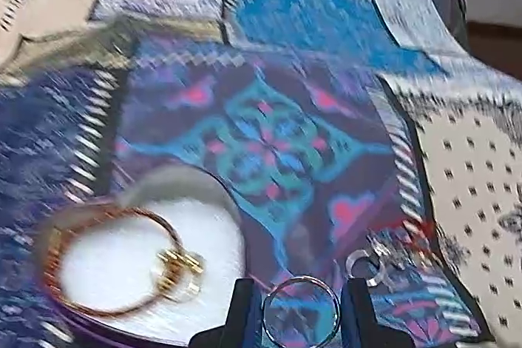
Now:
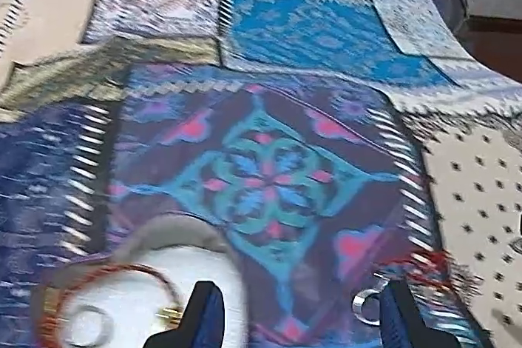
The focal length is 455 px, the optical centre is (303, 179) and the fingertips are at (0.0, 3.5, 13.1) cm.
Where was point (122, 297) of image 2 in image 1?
[124, 240]
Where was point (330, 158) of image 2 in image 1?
[328, 128]
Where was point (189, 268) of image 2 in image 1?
[190, 219]
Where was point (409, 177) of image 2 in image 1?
[403, 151]
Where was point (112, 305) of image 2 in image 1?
[114, 248]
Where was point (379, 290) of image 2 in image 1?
[369, 254]
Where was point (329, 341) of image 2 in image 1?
[320, 297]
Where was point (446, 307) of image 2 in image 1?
[434, 274]
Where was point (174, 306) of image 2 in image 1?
[175, 250]
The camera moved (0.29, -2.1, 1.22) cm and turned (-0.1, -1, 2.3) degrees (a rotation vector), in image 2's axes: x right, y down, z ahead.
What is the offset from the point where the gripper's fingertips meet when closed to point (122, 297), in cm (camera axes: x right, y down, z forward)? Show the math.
In image 1: (124, 240)
Lens distortion: too large to triangulate
Estimated depth ≈ 18.6 cm
Right of the camera ≈ -8.0 cm
Down from the camera ≈ 5.2 cm
Offset = (right, down, depth) − fingertips = (-8.0, 5.2, 18.6) − (0.0, 3.5, 13.1) = (-8.0, 1.7, 5.5) cm
Between the fingers? no
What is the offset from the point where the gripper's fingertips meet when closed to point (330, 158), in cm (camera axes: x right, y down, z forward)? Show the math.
In image 1: (328, 128)
Lens distortion: small
Corrected for the turn = (328, 128) rotated by (0.1, 1, -2.3) degrees = (334, 126)
Disparity in y = 126 − 158 = -32 px
Pixels from centre = 126 − 179 = -53 px
Depth = (focal length × move down − pixels from centre × move ahead) ÷ disparity = (455 × (-2.1) − (-53) × 1.22) ÷ (-32) = (-955.5 − (-64.66)) ÷ (-32) = -890.84 ÷ (-32) = 27.8 cm
Right of the camera = (x − centre x) × depth ÷ focal length = (330 − 303) × 27.8 ÷ 455 = 1.6 cm
Down from the camera = (y − centre y) × depth ÷ focal length = (158 − 179) × 27.8 ÷ 455 = -1.3 cm
Offset = (right, down, depth) − fingertips = (1.6, -1.3, 27.8) − (0.0, 3.5, 13.1) = (1.6, -4.8, 14.7) cm
Between the fingers? no
